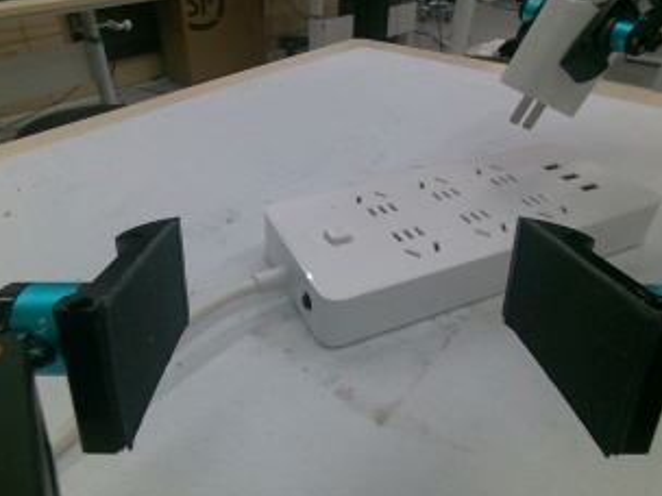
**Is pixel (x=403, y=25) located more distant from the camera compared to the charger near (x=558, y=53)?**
yes

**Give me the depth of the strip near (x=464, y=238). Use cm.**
24.0cm

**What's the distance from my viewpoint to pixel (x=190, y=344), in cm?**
21.5cm

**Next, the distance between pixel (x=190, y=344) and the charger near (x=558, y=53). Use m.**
0.233m

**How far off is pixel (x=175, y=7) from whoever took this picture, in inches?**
89.5in

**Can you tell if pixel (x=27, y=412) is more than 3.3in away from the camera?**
no

